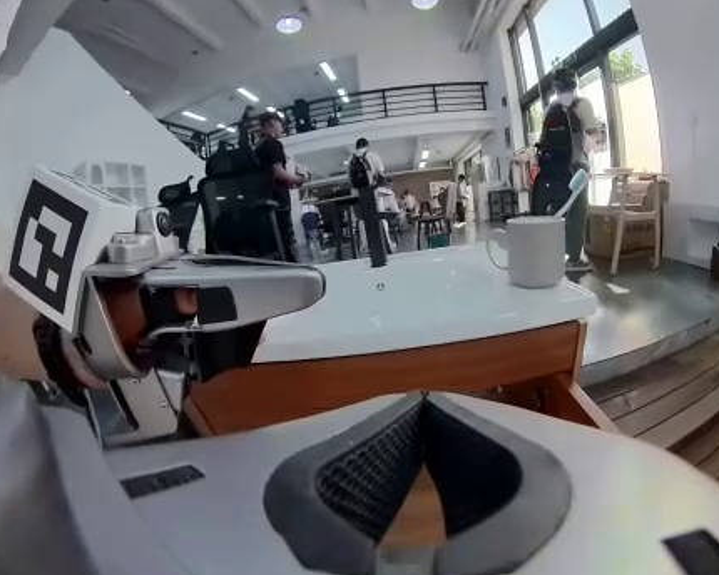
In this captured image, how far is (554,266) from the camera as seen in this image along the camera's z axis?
0.942 ft

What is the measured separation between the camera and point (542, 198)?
1582 millimetres

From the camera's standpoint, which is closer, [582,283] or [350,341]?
[350,341]

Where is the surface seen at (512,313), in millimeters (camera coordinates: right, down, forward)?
(187, 36, 275)

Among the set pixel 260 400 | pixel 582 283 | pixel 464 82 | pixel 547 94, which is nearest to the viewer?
pixel 260 400

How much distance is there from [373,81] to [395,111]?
41.38 inches

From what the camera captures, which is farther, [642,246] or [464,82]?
[464,82]

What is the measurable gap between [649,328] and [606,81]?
3668 millimetres

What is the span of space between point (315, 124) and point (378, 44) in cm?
283.8

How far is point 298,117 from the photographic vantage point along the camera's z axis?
6.334 m

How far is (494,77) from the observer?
4426 millimetres

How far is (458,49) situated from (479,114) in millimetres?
2035

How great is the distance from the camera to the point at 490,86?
186.19 inches

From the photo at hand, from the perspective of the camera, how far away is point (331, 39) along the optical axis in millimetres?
5245

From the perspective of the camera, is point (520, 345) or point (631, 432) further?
point (631, 432)

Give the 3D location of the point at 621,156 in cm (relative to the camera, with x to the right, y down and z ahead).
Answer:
(329.2, -170.3, 186.8)

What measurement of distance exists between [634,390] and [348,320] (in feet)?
3.667

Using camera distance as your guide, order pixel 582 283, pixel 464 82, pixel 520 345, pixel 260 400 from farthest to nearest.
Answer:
1. pixel 464 82
2. pixel 582 283
3. pixel 260 400
4. pixel 520 345

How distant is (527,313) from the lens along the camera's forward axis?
0.268m

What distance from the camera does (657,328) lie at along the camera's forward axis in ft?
2.157

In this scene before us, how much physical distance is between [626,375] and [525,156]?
17.027ft

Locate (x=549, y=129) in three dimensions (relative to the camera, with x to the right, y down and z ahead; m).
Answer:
(1.351, -1.186, 1.302)

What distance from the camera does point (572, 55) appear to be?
2.018m
